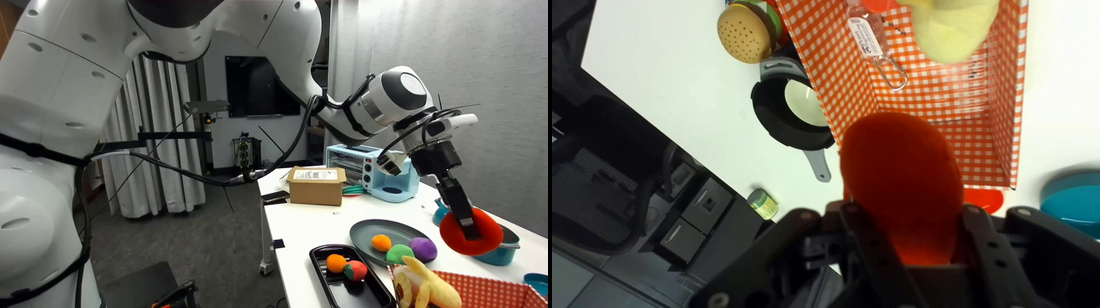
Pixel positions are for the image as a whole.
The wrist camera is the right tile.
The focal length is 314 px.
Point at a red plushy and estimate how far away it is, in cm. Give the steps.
Location: (900, 180)
Opposite edges: (845, 194), (962, 183)
Size in the image = sqrt((962 - 845)^2 + (194 - 183)^2) = 118 px
Physical size ≈ 5.0 cm
Depth = focal length * physical size / size in the image = 314 * 5.0 / 118 = 13.3 cm
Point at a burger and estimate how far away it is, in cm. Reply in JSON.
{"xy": [744, 34], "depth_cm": 34.5}
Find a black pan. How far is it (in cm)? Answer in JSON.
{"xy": [783, 124], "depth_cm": 42.4}
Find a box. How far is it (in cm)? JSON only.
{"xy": [973, 154], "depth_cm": 35.9}
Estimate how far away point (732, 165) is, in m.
0.70
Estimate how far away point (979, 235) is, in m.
0.10
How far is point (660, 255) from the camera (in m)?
2.28
